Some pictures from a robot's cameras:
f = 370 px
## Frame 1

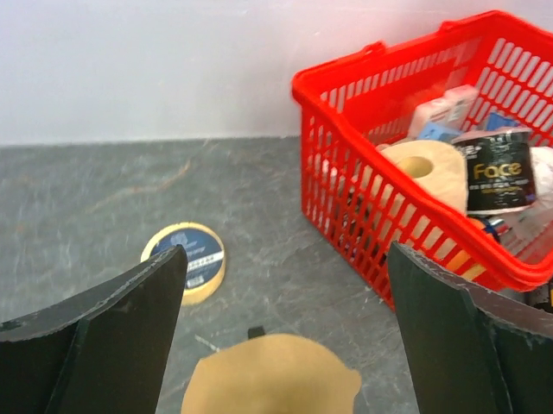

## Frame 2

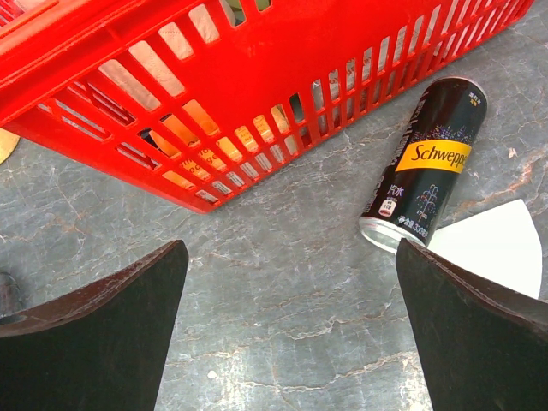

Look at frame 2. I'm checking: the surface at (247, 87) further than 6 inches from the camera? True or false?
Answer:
True.
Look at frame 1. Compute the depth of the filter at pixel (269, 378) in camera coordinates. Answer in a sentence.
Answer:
From where the picture was taken, the filter at pixel (269, 378) is about 11.3 inches away.
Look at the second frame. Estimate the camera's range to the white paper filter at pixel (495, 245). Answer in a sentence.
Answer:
The white paper filter at pixel (495, 245) lies at roughly 11.5 inches from the camera.
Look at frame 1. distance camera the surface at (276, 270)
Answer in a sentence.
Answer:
Judging by eye, the surface at (276, 270) is 21.1 inches from the camera.
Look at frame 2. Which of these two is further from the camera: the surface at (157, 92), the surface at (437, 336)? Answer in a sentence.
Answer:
Comparing the surface at (437, 336) and the surface at (157, 92), the more distant object is the surface at (157, 92).
